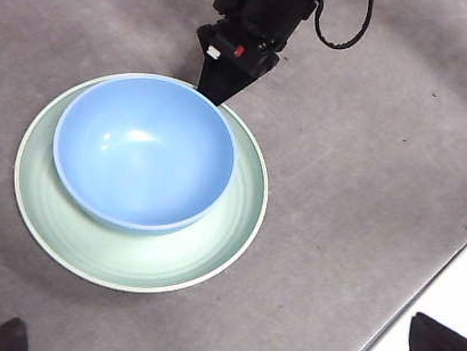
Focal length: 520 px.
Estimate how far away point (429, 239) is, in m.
0.468
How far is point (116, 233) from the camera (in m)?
0.406
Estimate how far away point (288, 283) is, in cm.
42.2
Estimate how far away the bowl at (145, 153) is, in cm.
40.8
